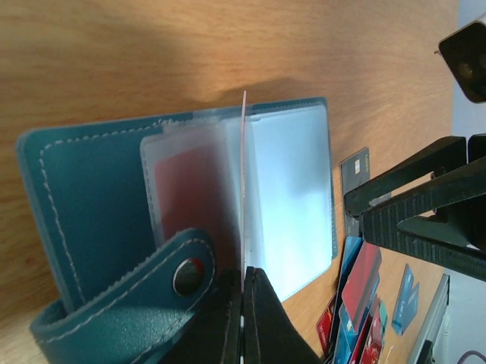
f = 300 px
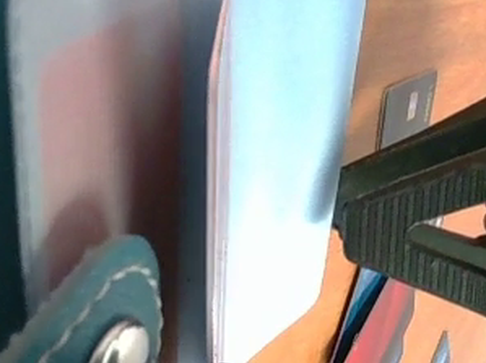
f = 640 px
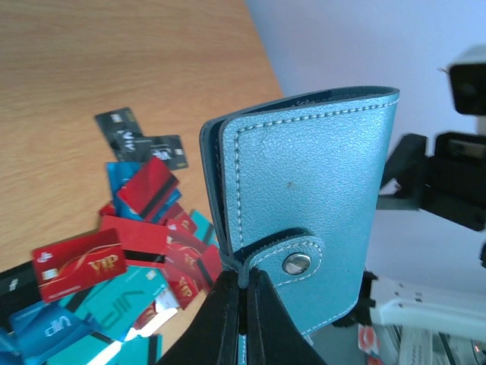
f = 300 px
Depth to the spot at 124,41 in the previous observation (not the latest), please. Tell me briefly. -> It's roughly 87 mm from the lens.
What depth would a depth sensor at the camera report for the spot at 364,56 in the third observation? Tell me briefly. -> The camera is 639 mm from the spot at 364,56 in the third observation.
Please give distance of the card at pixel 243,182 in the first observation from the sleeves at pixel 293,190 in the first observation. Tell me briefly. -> About 38 mm apart.
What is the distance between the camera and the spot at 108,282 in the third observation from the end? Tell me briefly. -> Roughly 81 mm.
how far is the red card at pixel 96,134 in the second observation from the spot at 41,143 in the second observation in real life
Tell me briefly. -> Somewhere around 10 mm.
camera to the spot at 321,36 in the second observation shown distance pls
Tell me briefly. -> Roughly 137 mm from the viewpoint.
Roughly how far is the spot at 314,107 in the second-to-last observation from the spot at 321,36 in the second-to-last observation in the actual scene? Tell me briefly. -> Looks like 16 mm.
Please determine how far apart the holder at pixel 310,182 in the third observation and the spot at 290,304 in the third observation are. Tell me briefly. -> 51 mm
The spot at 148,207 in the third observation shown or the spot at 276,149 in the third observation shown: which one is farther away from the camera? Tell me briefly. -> The spot at 148,207 in the third observation shown is further away.
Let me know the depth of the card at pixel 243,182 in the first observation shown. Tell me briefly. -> It's about 120 mm away.
